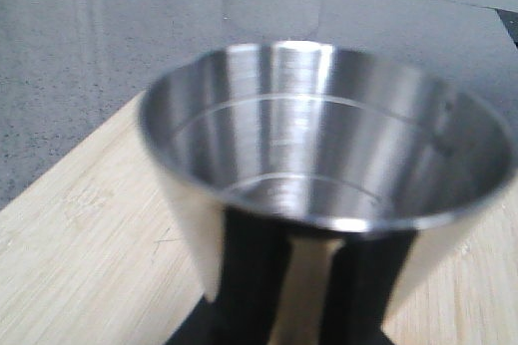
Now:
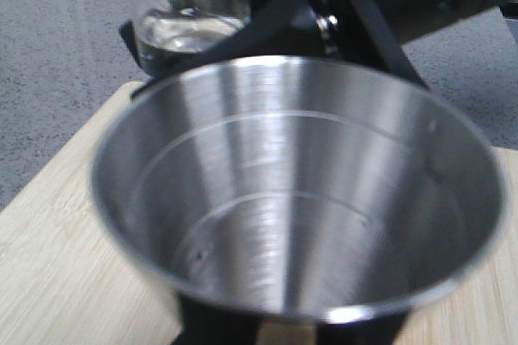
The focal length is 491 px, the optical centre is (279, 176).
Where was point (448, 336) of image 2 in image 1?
out of view
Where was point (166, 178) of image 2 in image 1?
[203, 131]
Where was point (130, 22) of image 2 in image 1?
moved
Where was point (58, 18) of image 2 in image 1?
[80, 31]
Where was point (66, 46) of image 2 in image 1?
[86, 56]
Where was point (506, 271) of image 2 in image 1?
out of view
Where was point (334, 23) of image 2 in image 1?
moved
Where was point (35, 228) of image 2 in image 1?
[45, 219]
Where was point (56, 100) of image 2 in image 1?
[73, 104]
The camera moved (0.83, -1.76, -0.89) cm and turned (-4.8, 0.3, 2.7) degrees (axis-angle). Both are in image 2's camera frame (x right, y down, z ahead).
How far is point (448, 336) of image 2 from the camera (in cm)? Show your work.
Match in image 1: out of view, so can't triangulate
Depth: about 19.2 cm
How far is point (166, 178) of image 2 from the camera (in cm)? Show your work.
Match in image 1: (203, 131)
Lens distortion: small
Corrected for the turn = (203, 131) rotated by (4.8, -0.3, -2.7) degrees = (196, 93)
Parallax in y = 93 - 178 = -85 px
Pixels from centre = 93 - 176 = -83 px
Depth = (focal length * move down - pixels from centre * move ahead) / parallax = (491 * (-1.76) - (-83) * (-0.89)) / (-85) = (-864.16 - 73.87) / (-85) = -938.03 / (-85) = 11.0 cm
